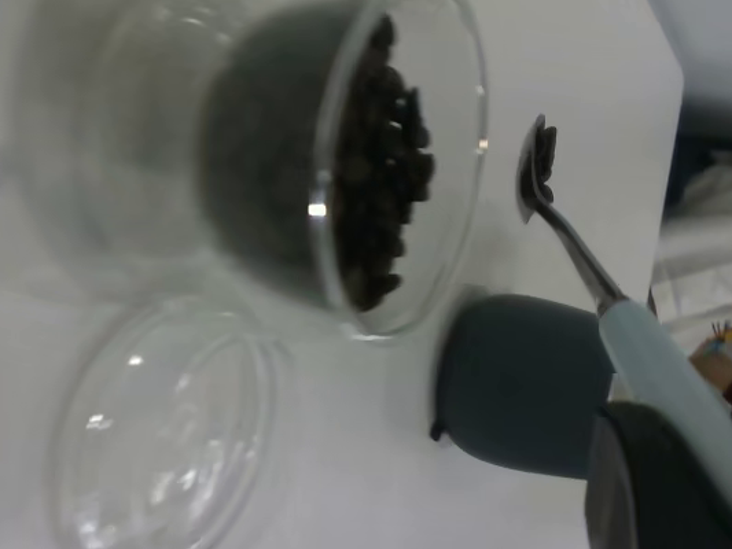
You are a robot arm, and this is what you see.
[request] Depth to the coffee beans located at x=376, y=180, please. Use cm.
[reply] 21.5 cm
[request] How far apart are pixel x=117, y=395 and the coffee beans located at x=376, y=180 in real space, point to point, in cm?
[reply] 10.1 cm
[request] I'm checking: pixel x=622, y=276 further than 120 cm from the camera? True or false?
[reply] False
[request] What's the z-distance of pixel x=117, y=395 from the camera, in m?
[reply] 0.247 m
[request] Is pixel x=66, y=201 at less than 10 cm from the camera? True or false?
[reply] False
